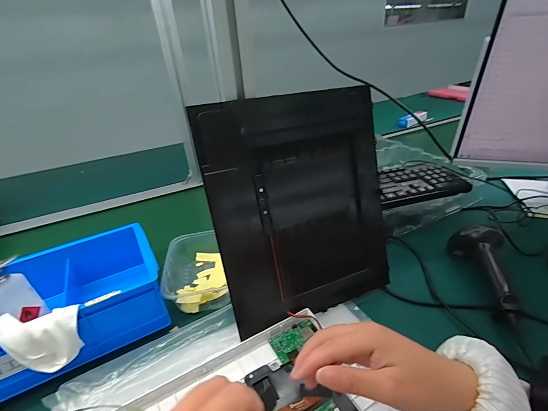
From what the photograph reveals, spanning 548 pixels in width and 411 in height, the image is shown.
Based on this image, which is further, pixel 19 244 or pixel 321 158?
pixel 19 244

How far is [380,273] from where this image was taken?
1.514 feet

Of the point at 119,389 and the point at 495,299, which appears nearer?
the point at 119,389

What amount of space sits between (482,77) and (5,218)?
118.4cm

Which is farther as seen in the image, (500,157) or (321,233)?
(500,157)

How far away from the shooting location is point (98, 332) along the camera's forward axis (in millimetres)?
384

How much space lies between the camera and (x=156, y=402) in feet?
1.086

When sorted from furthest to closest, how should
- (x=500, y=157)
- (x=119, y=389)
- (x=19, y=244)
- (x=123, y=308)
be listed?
1. (x=19, y=244)
2. (x=500, y=157)
3. (x=123, y=308)
4. (x=119, y=389)

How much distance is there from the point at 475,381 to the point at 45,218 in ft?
3.192

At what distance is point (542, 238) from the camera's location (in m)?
0.542

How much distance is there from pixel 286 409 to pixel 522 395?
0.210 meters

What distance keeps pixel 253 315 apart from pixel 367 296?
184 millimetres

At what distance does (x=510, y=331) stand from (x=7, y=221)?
3.813 feet

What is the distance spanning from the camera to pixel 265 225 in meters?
0.378

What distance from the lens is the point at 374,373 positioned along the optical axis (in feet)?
0.692

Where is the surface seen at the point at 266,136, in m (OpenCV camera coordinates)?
(-0.009, -0.083, 0.370)

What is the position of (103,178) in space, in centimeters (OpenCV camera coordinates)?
(-59.3, -9.3, 107.7)

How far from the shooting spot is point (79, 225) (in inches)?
35.45

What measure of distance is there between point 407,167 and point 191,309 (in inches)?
20.59

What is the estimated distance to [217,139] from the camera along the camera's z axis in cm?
34.5

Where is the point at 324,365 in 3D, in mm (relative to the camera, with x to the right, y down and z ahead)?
(39, 121, 224)

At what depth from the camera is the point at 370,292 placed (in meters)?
0.460

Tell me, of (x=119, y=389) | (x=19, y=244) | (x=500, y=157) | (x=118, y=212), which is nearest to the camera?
(x=119, y=389)
